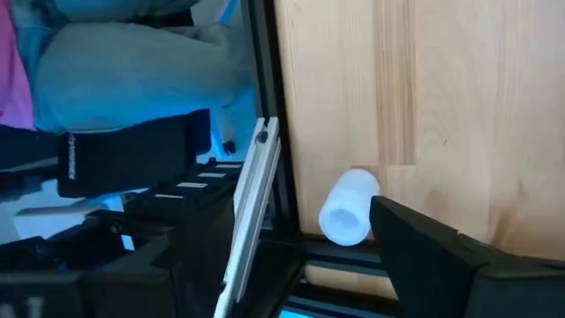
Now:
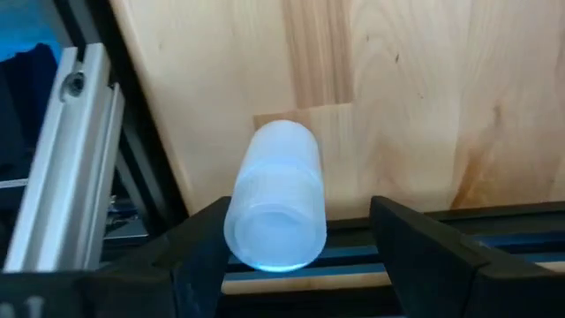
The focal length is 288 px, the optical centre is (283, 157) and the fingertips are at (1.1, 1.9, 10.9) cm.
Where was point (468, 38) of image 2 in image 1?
[494, 134]
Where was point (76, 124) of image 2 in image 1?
[261, 157]
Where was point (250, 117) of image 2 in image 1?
[350, 165]
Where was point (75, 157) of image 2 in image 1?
[260, 174]
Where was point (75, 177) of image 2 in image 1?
[259, 182]
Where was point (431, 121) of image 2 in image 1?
[470, 183]
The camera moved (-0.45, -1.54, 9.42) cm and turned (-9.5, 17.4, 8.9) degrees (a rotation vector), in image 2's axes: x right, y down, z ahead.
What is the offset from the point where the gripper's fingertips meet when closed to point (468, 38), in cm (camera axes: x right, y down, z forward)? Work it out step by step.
Same point in image 1: (494, 134)
Lens distortion: small
Corrected for the turn = (494, 134) rotated by (9.5, -17.4, -8.9) degrees = (377, 69)
Shift in x = 377 - 468 = -91 px
Pixels from centre = 377 - 283 = 94 px
Depth = (focal length * move right - pixels from centre * move ahead) / shift = (288 * (-0.45) - 94 * 9.42) / (-91) = (-129.6 - 885.48) / (-91) = -1015.08 / (-91) = 11.2 cm
Right of the camera = (x - centre x) * depth / focal length = (468 - 283) * 11.2 / 288 = 7.2 cm
Down from the camera = (y - centre y) * depth / focal length = (38 - 157) * 11.2 / 288 = -4.6 cm
From the fingertips = (right, down, depth) - fingertips = (7.2, -4.6, 11.2) - (1.1, 1.9, 10.9) = (6.1, -6.5, 0.3) cm
Between the fingers? no
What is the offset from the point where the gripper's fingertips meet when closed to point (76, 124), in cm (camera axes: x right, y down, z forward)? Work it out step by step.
Same point in image 1: (261, 157)
Lens distortion: small
Corrected for the turn = (261, 157) rotated by (9.5, -17.4, -8.9) degrees = (164, 118)
Shift in x = 164 - 76 = 88 px
Pixels from centre = 164 - 283 = -119 px
Depth = (focal length * move right - pixels from centre * move ahead) / shift = (288 * (-0.45) - (-119) * 9.42) / 88 = (-129.6 - (-1120.98)) / 88 = 991.38 / 88 = 11.3 cm
Right of the camera ~ -8.3 cm
Down from the camera ~ -1.3 cm
From the fingertips = (right, down, depth) - fingertips = (-8.3, -1.3, 11.3) - (1.1, 1.9, 10.9) = (-9.4, -3.2, 0.4) cm
Between the fingers? no
